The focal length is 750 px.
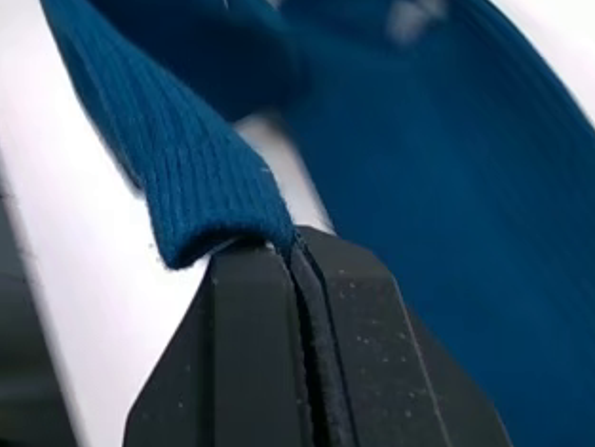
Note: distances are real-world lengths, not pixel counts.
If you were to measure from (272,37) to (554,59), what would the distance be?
82 millimetres

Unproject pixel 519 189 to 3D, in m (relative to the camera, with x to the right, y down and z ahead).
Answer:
(0.058, -0.009, 0.201)

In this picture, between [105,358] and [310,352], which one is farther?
[105,358]

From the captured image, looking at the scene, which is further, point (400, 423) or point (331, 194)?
point (331, 194)

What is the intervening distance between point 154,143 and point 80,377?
0.11 metres

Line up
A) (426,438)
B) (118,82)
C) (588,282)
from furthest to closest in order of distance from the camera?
1. (588,282)
2. (118,82)
3. (426,438)

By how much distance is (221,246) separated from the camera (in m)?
0.09

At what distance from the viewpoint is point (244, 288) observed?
74 millimetres

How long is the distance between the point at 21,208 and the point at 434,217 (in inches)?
4.95

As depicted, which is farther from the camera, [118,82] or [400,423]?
[118,82]

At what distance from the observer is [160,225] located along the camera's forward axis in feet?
0.30

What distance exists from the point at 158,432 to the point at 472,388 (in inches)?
1.09

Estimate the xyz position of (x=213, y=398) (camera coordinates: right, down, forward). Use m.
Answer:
(-0.007, 0.014, 0.062)

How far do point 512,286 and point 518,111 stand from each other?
2.00 inches

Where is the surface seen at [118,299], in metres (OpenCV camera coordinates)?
(-0.051, 0.021, 0.209)

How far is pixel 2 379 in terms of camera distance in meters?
0.39

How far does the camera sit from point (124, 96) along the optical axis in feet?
0.39

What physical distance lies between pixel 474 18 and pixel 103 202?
125mm

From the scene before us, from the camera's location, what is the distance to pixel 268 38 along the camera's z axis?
204 mm

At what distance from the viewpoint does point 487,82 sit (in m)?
0.22

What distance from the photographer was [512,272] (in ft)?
0.63

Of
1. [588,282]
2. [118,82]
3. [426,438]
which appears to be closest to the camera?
[426,438]

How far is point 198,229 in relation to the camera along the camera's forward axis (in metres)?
0.09
